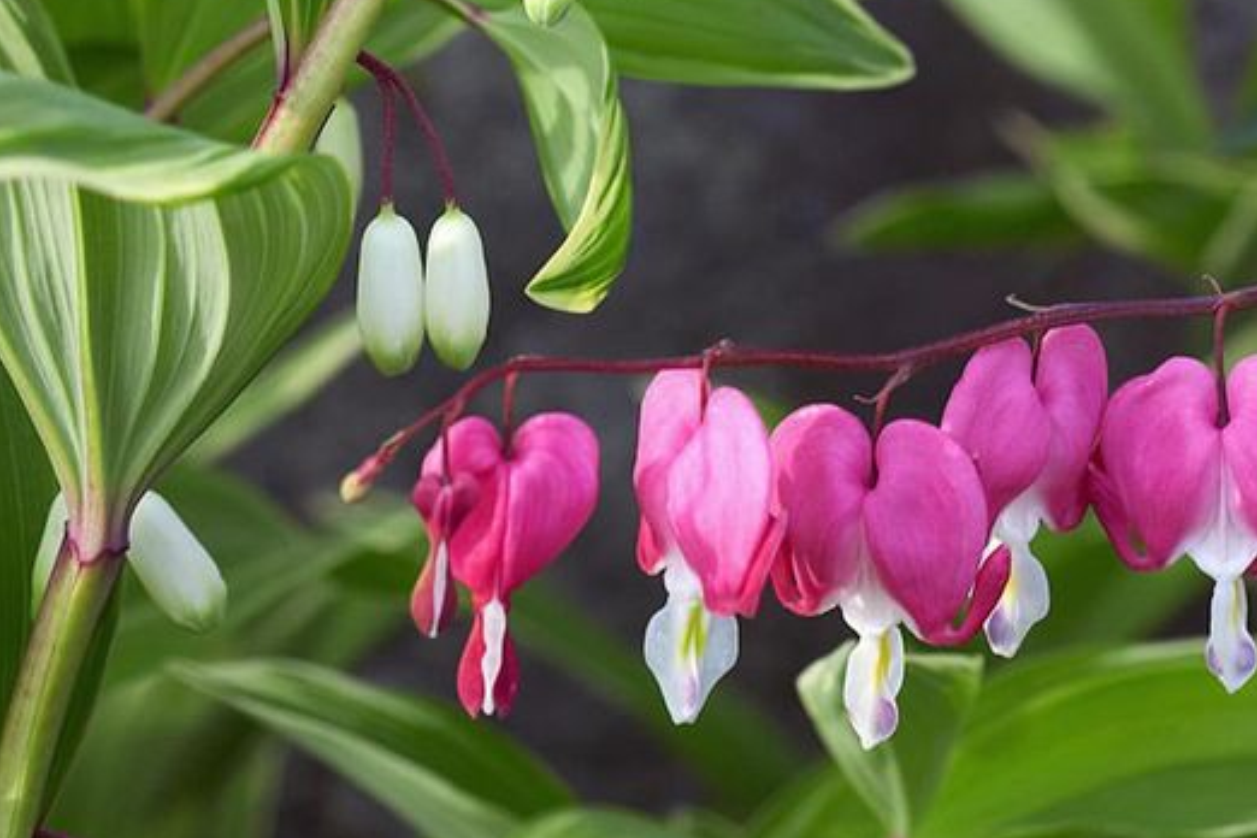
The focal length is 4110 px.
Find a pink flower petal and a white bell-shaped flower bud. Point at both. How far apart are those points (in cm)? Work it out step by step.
Pink flower petal: at (1159, 461), depth ≈ 41.8 cm
White bell-shaped flower bud: at (391, 292), depth ≈ 40.6 cm
Difference across the image ≈ 7.9 cm
Depth difference = 41.8 − 40.6 = 1.2 cm
Distance = √(difference across the image² + depth difference²) = √(7.9² + 1.2²) = 8.0 cm
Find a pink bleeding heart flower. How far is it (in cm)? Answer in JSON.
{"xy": [701, 528], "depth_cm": 40.7}
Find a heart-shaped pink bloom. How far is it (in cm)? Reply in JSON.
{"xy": [518, 540], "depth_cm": 41.9}
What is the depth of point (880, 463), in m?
0.410
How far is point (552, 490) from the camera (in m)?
0.421
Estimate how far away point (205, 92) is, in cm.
51.7
